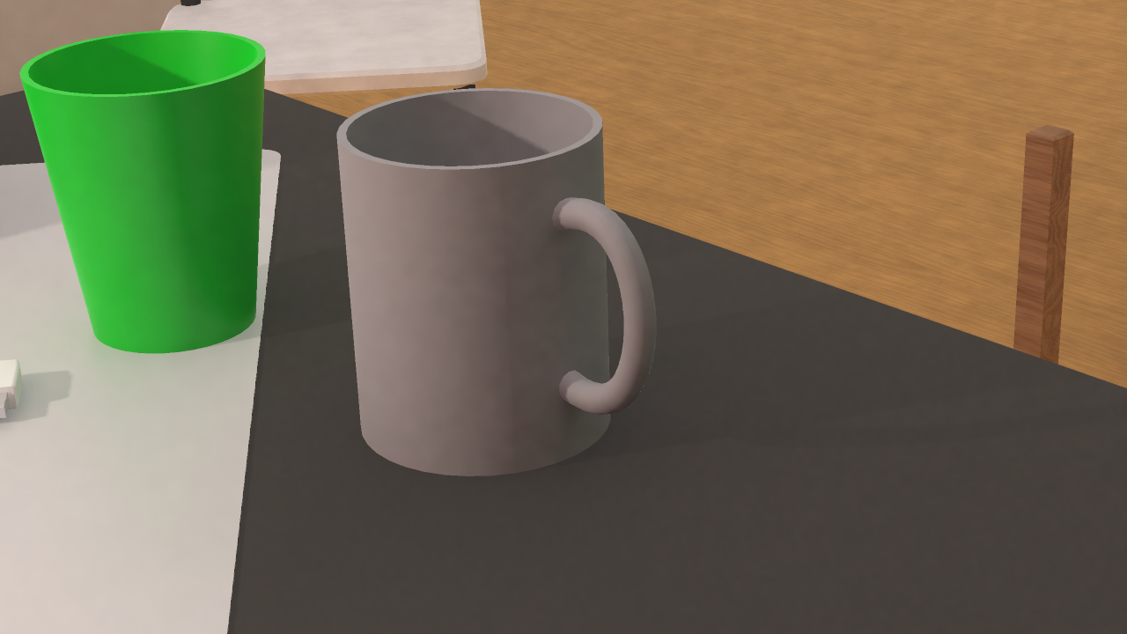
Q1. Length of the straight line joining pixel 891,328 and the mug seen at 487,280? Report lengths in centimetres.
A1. 19.1 cm.

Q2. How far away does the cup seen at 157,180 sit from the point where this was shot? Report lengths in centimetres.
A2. 70.3 cm.

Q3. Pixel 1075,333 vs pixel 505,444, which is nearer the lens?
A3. Pixel 505,444.

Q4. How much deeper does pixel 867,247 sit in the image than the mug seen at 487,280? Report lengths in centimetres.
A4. 251.0 cm.

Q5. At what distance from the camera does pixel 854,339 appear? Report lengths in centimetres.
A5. 73.1 cm.

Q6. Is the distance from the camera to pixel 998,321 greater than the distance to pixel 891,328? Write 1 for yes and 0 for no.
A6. 1

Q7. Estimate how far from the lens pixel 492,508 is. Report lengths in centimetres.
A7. 62.1 cm.

